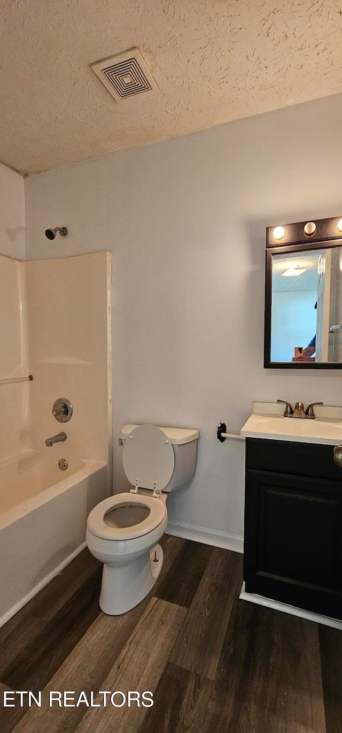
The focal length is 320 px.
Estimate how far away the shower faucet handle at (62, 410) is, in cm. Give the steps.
Endpoints: (62, 397), (62, 423)
Real size ≈ 18.0 cm
Apparent size = 423 - 397 = 26 px
Distance from the camera = focal length · real size / apparent size = 320 · 18.0 / 26 = 221.5 cm
